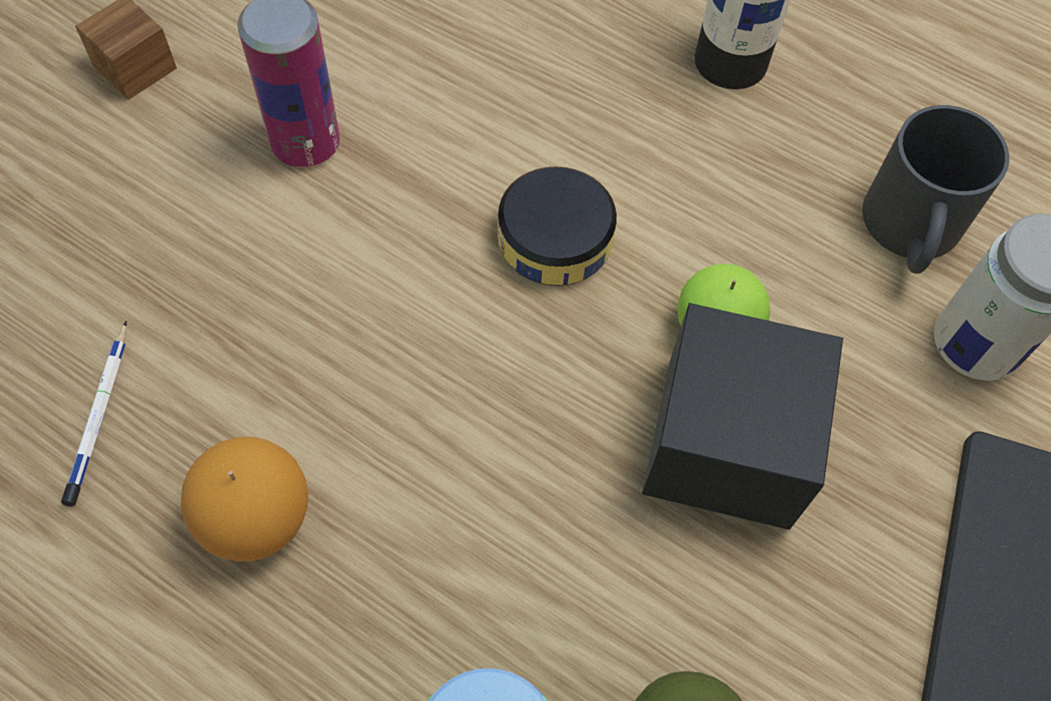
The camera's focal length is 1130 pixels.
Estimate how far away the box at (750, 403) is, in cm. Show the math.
Physical size ≈ 12.8 cm
Edge pixels: (726, 514), (769, 321)
Size in pixels = √((769 − 726)² + (514 − 321)²) = 198 px
Depth = focal length × physical size / size in pixels = 1130 × 12.8 / 198 = 73.1 cm
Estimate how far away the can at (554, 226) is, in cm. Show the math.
Physical size ≈ 8.4 cm
Edge pixels: (497, 226), (616, 226)
Size in pixels = 616 − 497 = 119 px
Depth = focal length × physical size / size in pixels = 1130 × 8.4 / 119 = 79.8 cm
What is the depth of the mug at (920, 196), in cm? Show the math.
Physical size ≈ 11.1 cm
Edge pixels: (885, 248), (978, 114)
Size in pixels = √((978 − 885)² + (248 − 114)²) = 163 px
Depth = focal length × physical size / size in pixels = 1130 × 11.1 / 163 = 77.0 cm
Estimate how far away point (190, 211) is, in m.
0.833
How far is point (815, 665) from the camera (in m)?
0.697
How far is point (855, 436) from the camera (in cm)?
76.7
